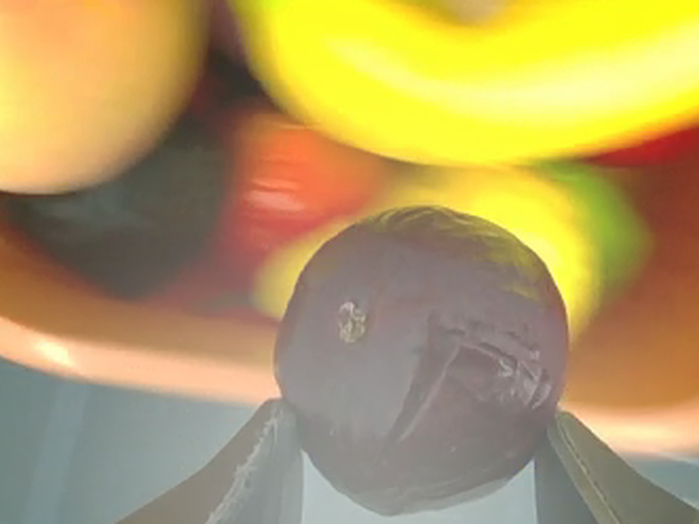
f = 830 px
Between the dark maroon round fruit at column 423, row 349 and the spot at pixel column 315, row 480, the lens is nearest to the dark maroon round fruit at column 423, row 349.
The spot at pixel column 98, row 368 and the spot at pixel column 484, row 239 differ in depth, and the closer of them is the spot at pixel column 484, row 239.
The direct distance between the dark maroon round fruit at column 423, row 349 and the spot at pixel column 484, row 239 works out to twenty-three millimetres.
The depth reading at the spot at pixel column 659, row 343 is two hundred fifty-five millimetres.
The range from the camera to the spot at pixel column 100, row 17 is one hundred seventy-eight millimetres.
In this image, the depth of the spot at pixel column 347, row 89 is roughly one hundred ninety millimetres.
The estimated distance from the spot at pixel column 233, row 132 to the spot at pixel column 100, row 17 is sixty millimetres.
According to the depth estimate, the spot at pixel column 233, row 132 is two hundred thirty-four millimetres from the camera.
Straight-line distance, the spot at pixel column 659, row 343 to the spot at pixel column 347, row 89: one hundred thirty-four millimetres.
